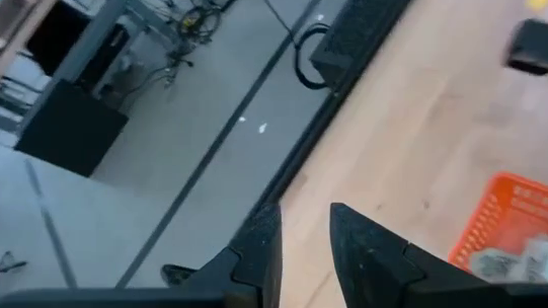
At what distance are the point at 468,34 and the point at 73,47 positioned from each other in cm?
246.1

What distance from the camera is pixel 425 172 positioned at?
1.226 ft

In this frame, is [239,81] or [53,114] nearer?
[239,81]

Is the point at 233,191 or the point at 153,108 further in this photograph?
the point at 153,108

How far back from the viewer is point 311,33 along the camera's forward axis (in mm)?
1439

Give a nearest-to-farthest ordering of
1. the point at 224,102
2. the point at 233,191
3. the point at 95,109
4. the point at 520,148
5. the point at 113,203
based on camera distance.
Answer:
the point at 520,148
the point at 233,191
the point at 224,102
the point at 113,203
the point at 95,109

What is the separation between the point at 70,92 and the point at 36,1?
22.14 inches

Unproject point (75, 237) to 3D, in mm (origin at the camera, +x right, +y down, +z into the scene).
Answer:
(-1376, 579, 2243)

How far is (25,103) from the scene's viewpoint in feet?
8.223

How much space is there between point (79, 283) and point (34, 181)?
4.798 feet

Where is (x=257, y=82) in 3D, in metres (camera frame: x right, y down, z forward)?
(-0.094, -0.414, 1.909)

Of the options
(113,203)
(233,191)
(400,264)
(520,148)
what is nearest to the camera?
(400,264)

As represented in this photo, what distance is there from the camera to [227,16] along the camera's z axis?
240.1cm

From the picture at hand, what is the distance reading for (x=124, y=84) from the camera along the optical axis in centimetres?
280.4

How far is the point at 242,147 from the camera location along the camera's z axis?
5.728ft

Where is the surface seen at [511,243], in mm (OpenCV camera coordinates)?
(222, 84, 304)

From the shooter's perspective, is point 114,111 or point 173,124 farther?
point 114,111

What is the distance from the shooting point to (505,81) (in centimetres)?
37.0

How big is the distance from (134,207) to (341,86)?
6.199 ft

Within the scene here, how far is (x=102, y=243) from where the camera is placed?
204.8 centimetres

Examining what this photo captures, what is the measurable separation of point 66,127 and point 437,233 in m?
2.503

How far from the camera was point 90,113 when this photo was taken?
232.1 cm

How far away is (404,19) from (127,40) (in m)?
2.485
